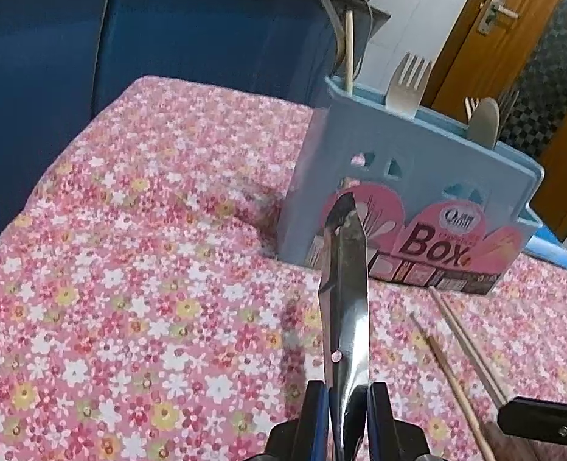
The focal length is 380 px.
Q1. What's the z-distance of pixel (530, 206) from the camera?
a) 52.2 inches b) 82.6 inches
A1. a)

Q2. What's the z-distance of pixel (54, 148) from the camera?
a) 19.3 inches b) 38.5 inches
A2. a)

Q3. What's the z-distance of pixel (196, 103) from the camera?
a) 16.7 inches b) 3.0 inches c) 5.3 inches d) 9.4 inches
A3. a)

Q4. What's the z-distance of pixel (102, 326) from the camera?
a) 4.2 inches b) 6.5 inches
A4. b)

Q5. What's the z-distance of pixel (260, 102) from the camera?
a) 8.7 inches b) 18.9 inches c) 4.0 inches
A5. b)

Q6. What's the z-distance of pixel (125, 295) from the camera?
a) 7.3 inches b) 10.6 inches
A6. a)

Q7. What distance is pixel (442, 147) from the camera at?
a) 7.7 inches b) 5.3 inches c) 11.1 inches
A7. a)

